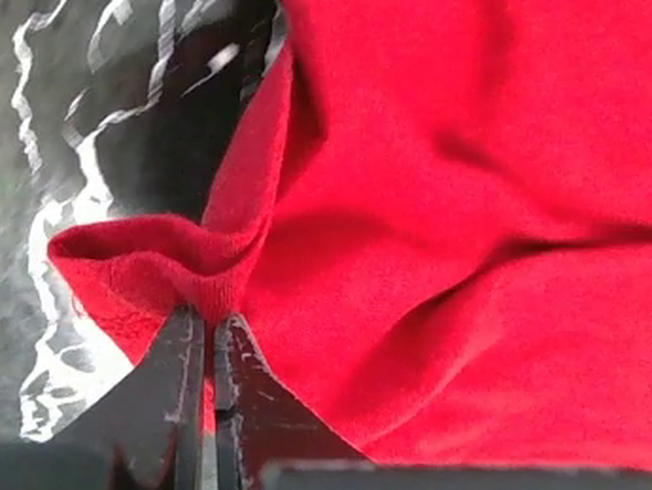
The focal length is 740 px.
Relative to the camera, the spot at pixel (135, 229) sits at a depth of 15.3 centimeters.
The spot at pixel (2, 422) appears at a camera distance of 26.3 centimeters.
In this image, the depth of the spot at pixel (369, 93) is roughly 26.2 centimeters.
Along the camera's viewing axis, the spot at pixel (539, 135) is 29.2 centimeters out.
From the lens, the spot at pixel (70, 87) is about 23.4 centimeters away.
Checking the spot at pixel (324, 430) against the spot at pixel (123, 239), the farther from the camera turns out to be the spot at pixel (123, 239).
The distance separating the spot at pixel (2, 422) and the spot at pixel (539, 135) is roughly 23.0 centimeters.
